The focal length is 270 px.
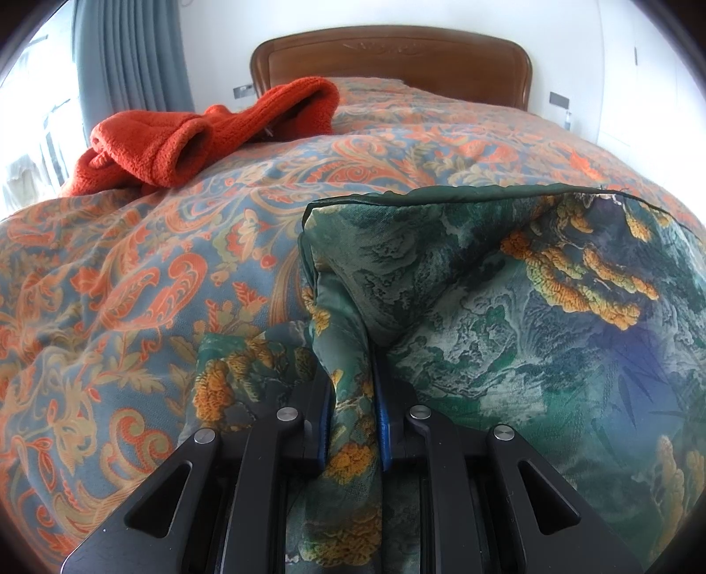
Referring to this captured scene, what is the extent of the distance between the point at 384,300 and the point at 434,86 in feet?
4.664

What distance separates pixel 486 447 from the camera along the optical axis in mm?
61

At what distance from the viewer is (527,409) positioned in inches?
3.26

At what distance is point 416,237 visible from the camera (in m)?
0.107

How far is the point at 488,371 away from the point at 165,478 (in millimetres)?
117

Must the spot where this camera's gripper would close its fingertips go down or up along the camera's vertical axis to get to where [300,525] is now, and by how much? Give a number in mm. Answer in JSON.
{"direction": "down", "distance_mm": 33}

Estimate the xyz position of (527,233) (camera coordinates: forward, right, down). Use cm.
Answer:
(13.0, 10.3, -3.4)

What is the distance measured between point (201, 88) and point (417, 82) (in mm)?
1385

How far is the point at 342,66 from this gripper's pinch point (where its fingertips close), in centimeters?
144.1

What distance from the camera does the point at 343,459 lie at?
6.8 cm

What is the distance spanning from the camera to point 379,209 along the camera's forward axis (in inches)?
3.94

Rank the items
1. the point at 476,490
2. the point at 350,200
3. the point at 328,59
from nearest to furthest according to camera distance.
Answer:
the point at 476,490 < the point at 350,200 < the point at 328,59

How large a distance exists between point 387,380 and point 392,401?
0.011 meters

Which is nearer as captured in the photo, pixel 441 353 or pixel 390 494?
pixel 390 494

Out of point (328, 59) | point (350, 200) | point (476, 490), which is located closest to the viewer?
point (476, 490)

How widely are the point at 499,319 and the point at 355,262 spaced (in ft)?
0.226

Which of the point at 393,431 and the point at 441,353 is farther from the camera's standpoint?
the point at 441,353

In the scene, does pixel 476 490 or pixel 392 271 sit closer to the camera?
pixel 476 490

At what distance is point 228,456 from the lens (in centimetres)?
5.8

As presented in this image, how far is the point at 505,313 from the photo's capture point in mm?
109

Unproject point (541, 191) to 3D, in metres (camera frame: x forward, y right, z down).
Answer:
(0.122, 0.112, -0.059)

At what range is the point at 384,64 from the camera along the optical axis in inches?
38.36

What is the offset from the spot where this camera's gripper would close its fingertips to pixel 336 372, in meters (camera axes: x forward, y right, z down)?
(-0.043, -0.004, -0.008)

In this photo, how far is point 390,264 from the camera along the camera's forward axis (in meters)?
0.107

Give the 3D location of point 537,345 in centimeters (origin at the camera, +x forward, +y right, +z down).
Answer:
(9.8, 8.3, 2.3)

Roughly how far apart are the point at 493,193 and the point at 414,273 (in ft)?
0.195

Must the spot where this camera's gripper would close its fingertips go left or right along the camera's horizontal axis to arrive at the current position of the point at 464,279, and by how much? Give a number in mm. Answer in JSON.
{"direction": "right", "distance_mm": 55}
